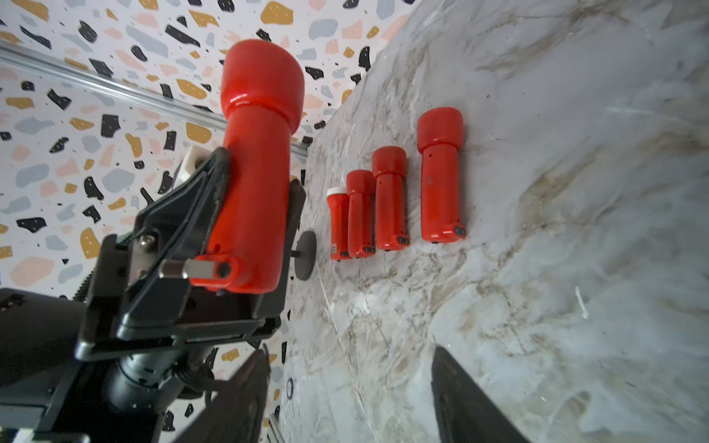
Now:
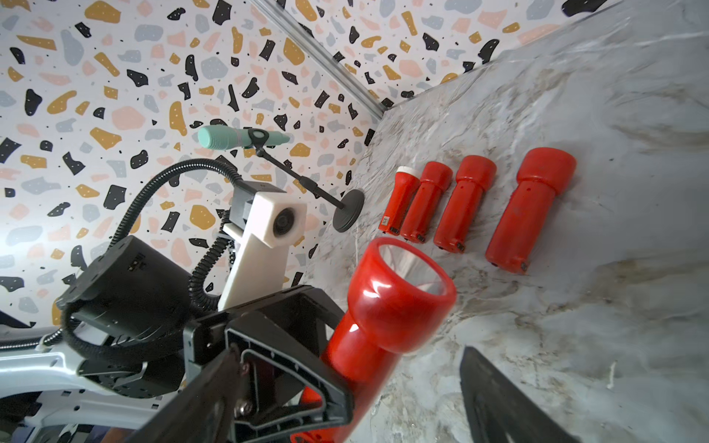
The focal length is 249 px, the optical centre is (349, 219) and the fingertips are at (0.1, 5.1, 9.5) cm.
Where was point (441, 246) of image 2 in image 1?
[387, 248]
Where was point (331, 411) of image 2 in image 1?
out of view
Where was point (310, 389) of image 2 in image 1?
out of view
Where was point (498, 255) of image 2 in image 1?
[433, 230]
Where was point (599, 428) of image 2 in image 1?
[598, 369]
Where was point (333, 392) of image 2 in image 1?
out of view
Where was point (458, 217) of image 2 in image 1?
[390, 212]
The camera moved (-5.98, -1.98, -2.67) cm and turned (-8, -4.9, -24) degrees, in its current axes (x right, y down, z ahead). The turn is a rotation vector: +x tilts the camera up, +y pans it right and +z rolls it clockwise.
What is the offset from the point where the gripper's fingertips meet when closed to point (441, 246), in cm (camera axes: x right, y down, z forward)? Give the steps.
In image 1: (387, 248)
Lens distortion: small
With the camera's turn undone = (387, 248) rotated by (8, 4.9, 24) degrees = (400, 232)
Shift in x = 400 − 441 = -41 px
Pixels from centre = 400 − 349 = 51 px
Depth = (focal length × move right − pixels from centre × move ahead) ÷ shift = (249 × (-5.98) − 51 × (-2.67)) ÷ (-41) = (-1489.02 − (-136.17)) ÷ (-41) = -1352.85 ÷ (-41) = 33.0 cm
Right of the camera ≈ 12.2 cm
Down from the camera ≈ 3.3 cm
Offset = (right, down, depth) − fingertips = (12.2, 3.3, 33.0) − (0.1, 5.1, 9.5) = (12.1, -1.8, 23.5) cm
Between the fingers? no
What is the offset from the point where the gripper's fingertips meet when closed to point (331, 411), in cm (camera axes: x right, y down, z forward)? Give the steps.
In image 1: out of view, so can't triangulate
Depth by eye ≈ 11.9 cm
Right of the camera ≈ -0.9 cm
Down from the camera ≈ 8.6 cm
Offset = (right, down, depth) − fingertips = (-0.9, 8.6, 11.9) − (0.1, 5.1, 9.5) = (-1.0, 3.5, 2.4) cm
Between the fingers? no
